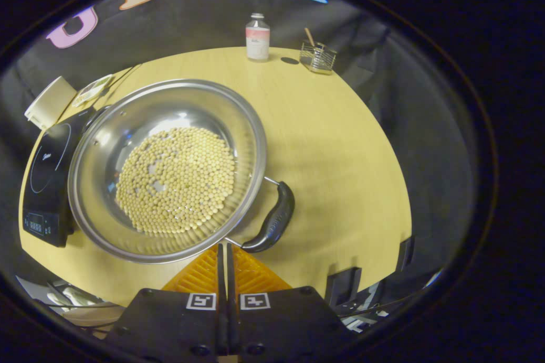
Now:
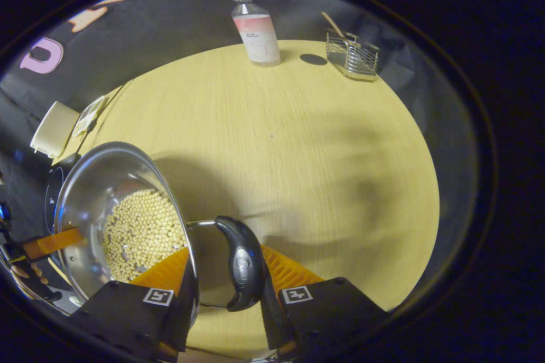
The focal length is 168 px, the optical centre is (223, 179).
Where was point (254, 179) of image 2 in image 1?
[260, 113]
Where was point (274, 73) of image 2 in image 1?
[263, 67]
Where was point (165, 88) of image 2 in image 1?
[179, 69]
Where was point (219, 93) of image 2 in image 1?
[227, 74]
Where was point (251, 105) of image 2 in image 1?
[251, 81]
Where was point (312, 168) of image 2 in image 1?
[293, 110]
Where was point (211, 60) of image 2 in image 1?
[215, 55]
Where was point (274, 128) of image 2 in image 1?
[267, 92]
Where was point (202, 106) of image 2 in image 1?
[216, 80]
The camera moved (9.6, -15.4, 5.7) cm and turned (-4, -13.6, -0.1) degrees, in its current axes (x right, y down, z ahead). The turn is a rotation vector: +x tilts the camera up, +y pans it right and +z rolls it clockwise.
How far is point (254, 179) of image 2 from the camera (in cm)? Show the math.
Same point in image 1: (260, 113)
Lens distortion: too large to triangulate
Estimated depth ≈ 19.1 cm
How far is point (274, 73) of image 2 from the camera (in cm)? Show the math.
Same point in image 1: (263, 67)
Lens distortion: too large to triangulate
Estimated depth ≈ 23.3 cm
